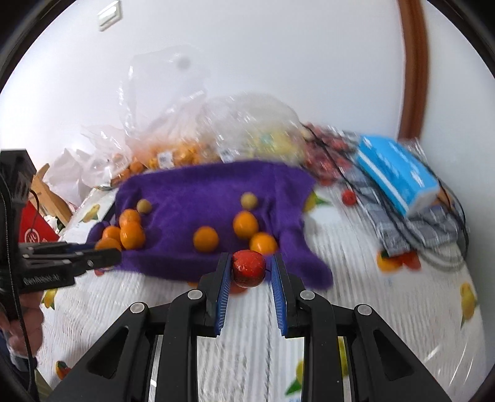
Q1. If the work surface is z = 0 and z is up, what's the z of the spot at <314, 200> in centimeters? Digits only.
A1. 0

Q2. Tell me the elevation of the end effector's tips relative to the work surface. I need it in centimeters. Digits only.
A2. 9

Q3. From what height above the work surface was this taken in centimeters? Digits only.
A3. 21

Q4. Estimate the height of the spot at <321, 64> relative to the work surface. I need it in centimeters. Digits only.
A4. 20

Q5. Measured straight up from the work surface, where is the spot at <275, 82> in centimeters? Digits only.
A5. 15

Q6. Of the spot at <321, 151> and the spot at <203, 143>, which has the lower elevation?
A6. spot at <321, 151>

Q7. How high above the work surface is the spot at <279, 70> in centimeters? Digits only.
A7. 18

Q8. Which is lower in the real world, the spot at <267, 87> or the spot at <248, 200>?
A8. spot at <248, 200>

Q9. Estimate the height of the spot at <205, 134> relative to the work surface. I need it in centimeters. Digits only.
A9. 8

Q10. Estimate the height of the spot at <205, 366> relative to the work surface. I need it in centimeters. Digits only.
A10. 0

